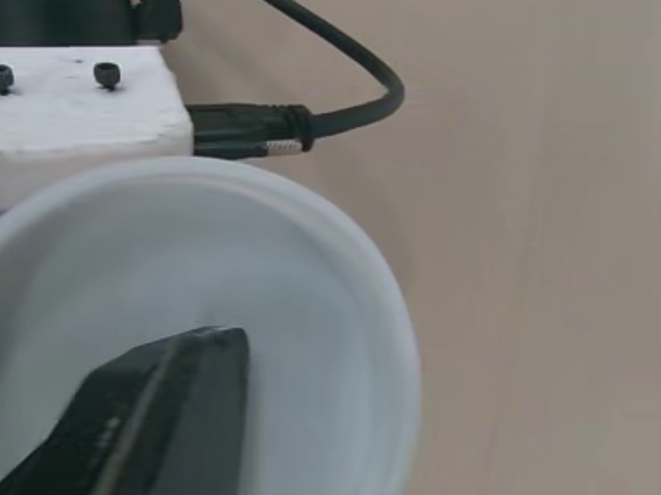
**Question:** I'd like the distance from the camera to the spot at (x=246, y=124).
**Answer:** 16.7 centimetres

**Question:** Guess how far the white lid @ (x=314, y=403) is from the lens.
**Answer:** 10.2 centimetres

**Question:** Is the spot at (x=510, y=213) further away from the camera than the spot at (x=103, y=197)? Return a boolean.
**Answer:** True

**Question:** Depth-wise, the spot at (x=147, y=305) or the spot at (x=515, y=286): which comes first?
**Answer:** The spot at (x=147, y=305)

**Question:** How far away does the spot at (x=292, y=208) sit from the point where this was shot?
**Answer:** 9.6 centimetres

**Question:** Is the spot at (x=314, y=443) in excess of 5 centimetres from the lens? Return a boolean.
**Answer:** True

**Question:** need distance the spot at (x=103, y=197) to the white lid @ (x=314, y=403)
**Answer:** 4.1 centimetres

